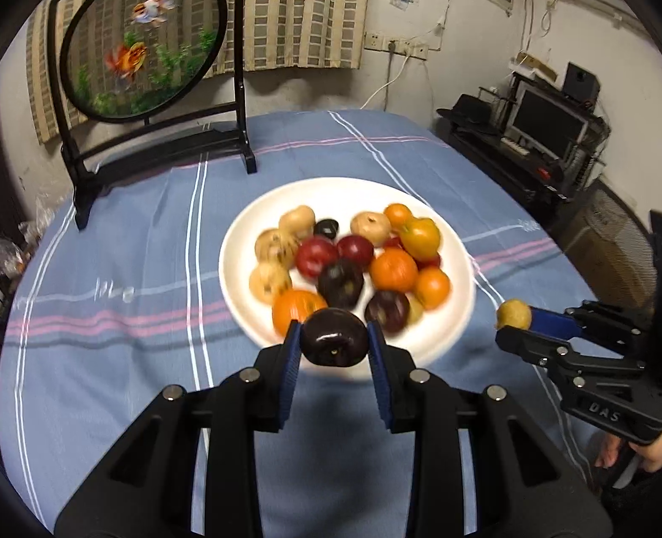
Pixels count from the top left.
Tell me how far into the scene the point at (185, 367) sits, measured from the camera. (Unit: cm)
19 cm.
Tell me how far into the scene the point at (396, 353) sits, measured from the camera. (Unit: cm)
10 cm.
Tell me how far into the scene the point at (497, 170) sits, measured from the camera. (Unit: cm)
85 cm.
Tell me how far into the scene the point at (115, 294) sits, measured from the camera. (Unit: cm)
22 cm.
